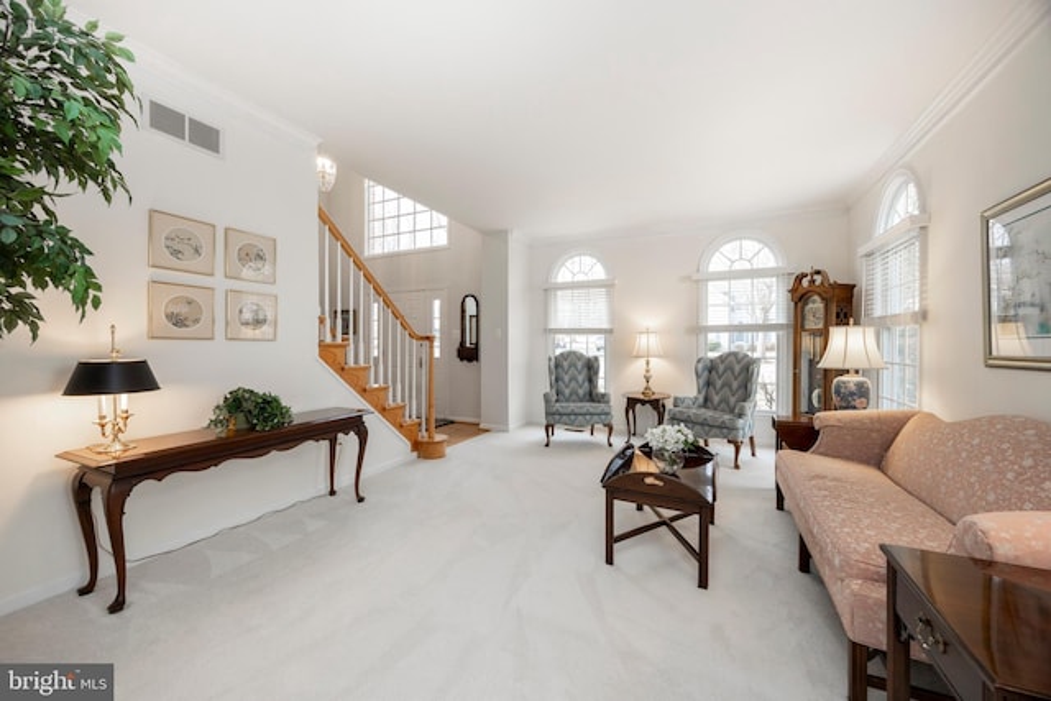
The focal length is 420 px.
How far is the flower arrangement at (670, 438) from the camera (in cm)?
262.5
